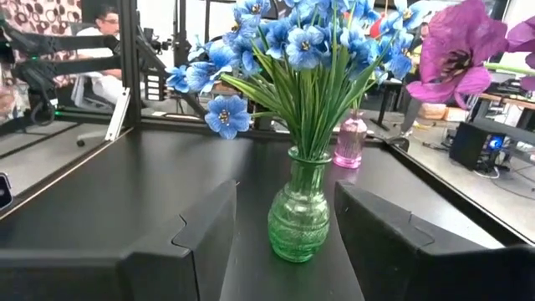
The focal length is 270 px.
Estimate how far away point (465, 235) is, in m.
0.425
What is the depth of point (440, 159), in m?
3.341
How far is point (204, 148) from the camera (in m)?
0.664
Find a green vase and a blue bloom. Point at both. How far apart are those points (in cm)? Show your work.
Green vase: at (298, 217), depth ≈ 31.1 cm
Blue bloom: at (305, 38), depth ≈ 22.7 cm
Gap across the image ≈ 17.1 cm
Depth gap = 31.1 - 22.7 = 8.4 cm
Total distance = sqrt(gap across the image^2 + depth gap^2) = sqrt(17.1^2 + 8.4^2) = 19.1 cm
